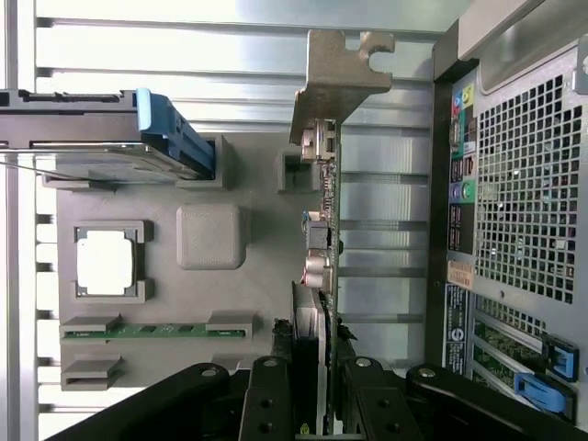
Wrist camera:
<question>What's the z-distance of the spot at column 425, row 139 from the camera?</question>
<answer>The depth is 30.5 centimeters.</answer>
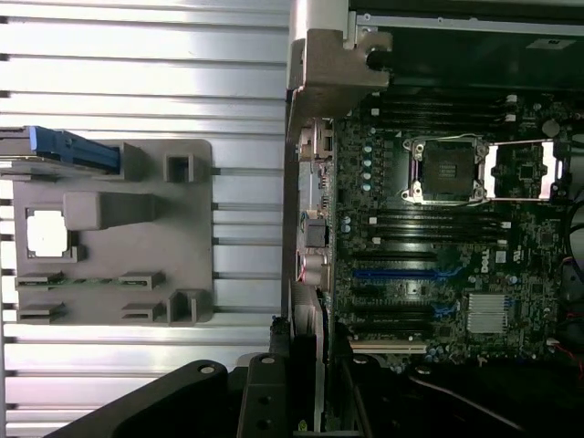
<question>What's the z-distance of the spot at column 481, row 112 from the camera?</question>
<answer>The depth is 39.0 centimeters.</answer>
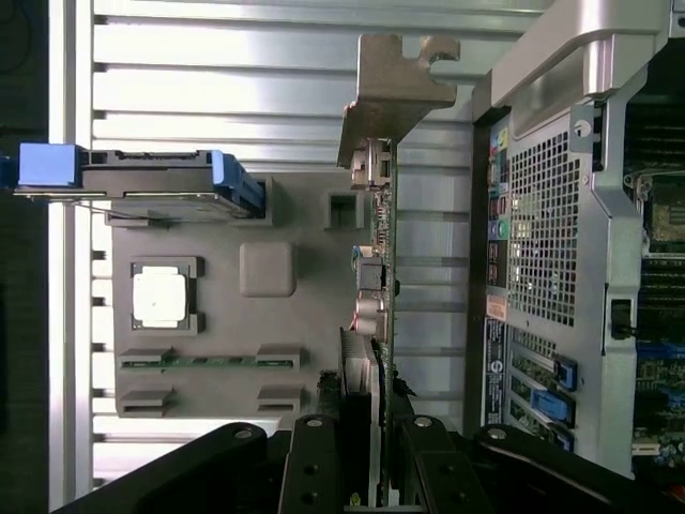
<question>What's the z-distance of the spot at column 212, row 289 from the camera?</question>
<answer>The depth is 35.7 centimeters.</answer>
